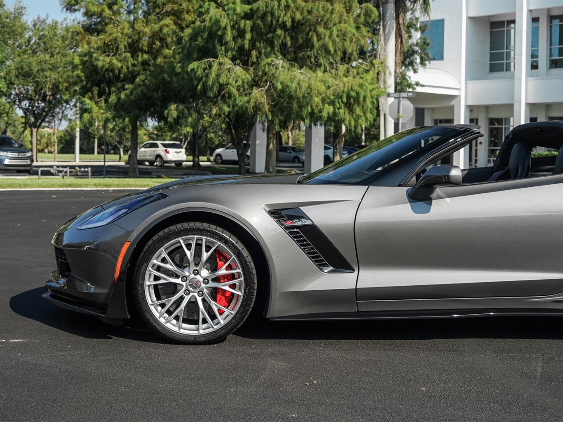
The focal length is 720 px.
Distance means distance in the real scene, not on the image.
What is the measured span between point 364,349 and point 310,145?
97.1 ft

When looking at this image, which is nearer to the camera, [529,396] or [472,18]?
[529,396]

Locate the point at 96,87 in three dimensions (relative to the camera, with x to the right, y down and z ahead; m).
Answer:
(-7.76, -5.21, 30.19)

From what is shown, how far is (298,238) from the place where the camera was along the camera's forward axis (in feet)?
14.4

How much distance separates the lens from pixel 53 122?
49.5 metres

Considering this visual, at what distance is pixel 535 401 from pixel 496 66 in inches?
1449

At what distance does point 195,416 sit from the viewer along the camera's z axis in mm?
3338

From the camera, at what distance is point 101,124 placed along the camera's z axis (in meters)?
31.2

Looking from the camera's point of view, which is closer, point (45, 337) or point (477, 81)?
point (45, 337)

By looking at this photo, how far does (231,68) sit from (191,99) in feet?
15.7

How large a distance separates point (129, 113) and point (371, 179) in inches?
1033

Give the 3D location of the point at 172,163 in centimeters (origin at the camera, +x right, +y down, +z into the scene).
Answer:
(-751, -326, 4953)

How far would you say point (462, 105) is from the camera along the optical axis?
36.9 m

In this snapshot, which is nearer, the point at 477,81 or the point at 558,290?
the point at 558,290

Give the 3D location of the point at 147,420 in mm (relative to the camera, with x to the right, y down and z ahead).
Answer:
(-614, 961, 3289)

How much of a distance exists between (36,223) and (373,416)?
950cm

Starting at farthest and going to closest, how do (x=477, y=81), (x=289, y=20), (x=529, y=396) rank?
(x=477, y=81)
(x=289, y=20)
(x=529, y=396)

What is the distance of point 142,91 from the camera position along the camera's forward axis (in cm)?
2912

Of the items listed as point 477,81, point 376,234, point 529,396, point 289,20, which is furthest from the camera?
point 477,81

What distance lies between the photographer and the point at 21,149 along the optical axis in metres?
31.8

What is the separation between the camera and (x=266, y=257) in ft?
14.4

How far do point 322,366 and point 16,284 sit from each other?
3482 mm

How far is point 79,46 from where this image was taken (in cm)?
2945
